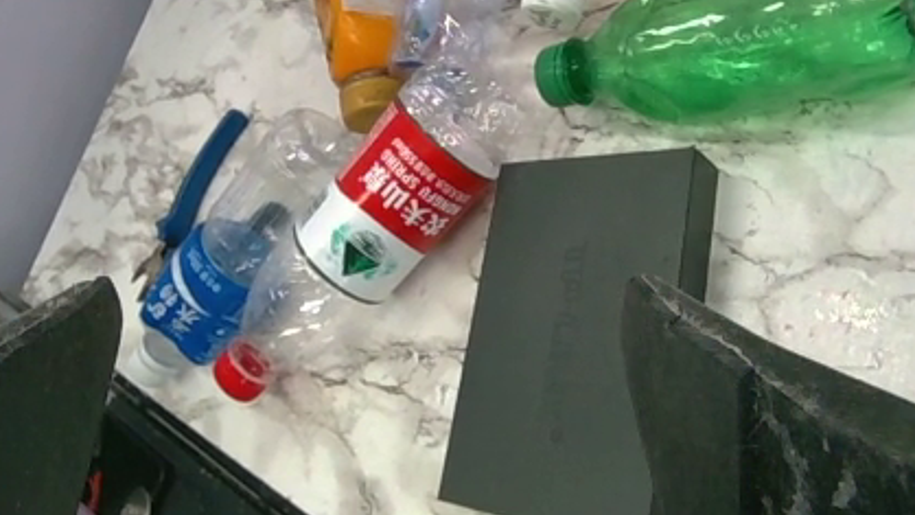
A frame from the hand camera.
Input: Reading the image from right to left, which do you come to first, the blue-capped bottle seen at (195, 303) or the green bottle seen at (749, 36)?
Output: the green bottle
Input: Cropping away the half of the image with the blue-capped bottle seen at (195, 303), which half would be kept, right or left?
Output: right
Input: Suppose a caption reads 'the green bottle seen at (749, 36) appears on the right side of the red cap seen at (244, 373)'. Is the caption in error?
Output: no
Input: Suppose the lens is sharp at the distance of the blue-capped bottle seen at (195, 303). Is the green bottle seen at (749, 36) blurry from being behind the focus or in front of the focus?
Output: in front of the focus
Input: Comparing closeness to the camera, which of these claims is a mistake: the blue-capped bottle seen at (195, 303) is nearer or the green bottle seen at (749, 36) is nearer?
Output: the blue-capped bottle is nearer
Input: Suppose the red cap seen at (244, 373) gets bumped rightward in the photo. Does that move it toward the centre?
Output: yes
